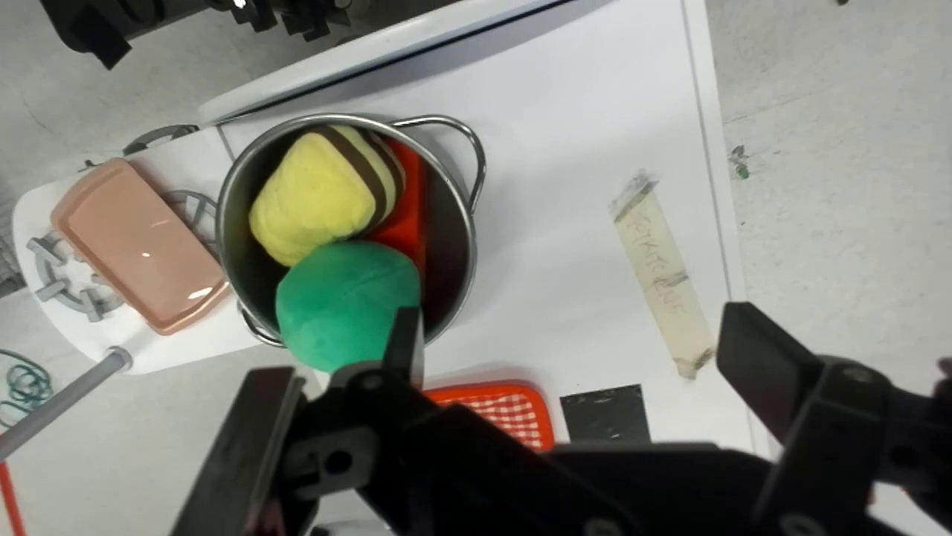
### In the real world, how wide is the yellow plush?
around 0.047 m

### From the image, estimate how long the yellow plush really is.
around 0.079 m

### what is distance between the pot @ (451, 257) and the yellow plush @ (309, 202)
around 0.075 m

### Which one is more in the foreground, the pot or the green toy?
the green toy

